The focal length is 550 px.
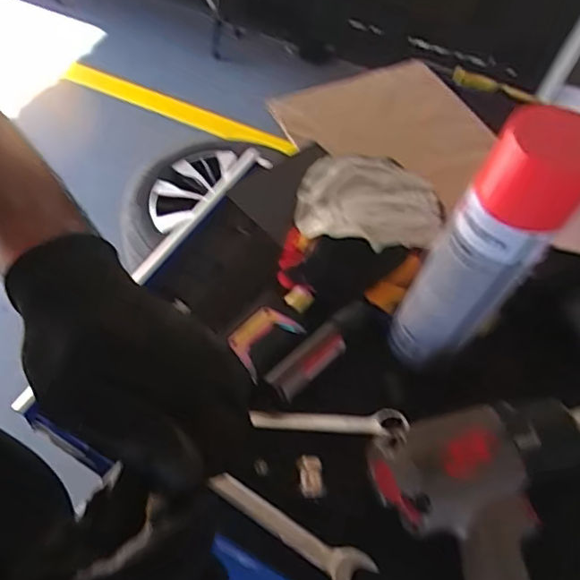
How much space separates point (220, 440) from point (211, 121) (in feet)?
6.68

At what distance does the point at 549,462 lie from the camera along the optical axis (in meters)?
0.45

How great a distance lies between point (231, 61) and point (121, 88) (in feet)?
1.95

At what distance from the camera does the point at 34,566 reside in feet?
0.61

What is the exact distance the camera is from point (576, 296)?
555 millimetres

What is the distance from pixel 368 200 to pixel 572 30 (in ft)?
7.65

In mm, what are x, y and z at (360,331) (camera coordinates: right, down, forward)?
(66, 42, 543)

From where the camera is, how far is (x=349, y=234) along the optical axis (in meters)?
0.57

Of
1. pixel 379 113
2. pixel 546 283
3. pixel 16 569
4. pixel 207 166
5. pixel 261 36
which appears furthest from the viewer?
pixel 261 36

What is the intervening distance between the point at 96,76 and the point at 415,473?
8.332ft

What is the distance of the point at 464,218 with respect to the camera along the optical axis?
1.338 ft

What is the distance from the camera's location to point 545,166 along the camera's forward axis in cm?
36.0

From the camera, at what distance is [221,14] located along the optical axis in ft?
8.51

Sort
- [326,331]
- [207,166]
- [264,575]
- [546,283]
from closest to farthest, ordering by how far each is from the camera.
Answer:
[264,575], [326,331], [546,283], [207,166]

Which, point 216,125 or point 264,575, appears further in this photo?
point 216,125

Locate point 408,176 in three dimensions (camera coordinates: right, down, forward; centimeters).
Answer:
(13.5, -12.9, 68.1)

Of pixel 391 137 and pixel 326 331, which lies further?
pixel 391 137

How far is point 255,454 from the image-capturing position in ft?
1.46

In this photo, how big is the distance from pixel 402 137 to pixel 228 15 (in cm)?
219.7

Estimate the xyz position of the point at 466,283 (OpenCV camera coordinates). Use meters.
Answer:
(0.130, -0.003, 0.435)

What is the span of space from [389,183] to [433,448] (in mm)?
353

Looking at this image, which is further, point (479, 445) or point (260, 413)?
point (260, 413)

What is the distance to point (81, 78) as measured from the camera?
2491mm
